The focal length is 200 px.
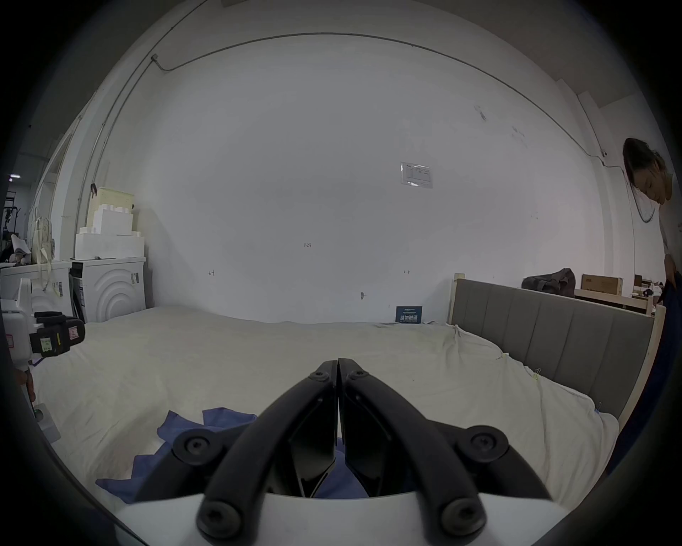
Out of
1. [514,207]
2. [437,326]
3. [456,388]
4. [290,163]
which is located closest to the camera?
[456,388]

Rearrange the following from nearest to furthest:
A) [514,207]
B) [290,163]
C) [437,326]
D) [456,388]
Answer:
[456,388] → [437,326] → [290,163] → [514,207]

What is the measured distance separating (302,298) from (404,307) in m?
0.638

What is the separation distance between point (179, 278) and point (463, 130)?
243.8cm

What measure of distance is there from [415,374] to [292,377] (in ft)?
1.331

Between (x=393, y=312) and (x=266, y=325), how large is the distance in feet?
2.506

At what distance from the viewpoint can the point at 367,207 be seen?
1.175 m

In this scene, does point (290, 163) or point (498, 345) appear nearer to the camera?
point (498, 345)

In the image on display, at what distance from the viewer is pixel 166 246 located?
1.122 metres

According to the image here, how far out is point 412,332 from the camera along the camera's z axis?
1009mm

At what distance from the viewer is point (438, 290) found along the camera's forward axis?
4.043 feet

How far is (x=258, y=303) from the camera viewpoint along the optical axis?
118.0 cm

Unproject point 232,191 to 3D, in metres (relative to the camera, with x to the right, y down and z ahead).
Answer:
(-0.703, -0.533, 1.122)

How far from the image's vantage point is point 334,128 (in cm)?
112.1

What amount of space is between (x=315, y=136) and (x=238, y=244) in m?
0.854

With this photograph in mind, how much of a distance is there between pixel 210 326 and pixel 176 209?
93.0 cm

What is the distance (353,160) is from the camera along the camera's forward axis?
1.147 m

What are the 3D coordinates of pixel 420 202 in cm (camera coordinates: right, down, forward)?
(50.9, -45.5, 118.8)

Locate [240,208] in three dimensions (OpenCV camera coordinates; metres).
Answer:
(-0.638, -0.413, 1.134)

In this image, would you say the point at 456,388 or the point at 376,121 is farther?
the point at 376,121

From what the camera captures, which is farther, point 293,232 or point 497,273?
point 497,273

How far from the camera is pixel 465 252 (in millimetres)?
1226

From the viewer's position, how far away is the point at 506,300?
0.684m
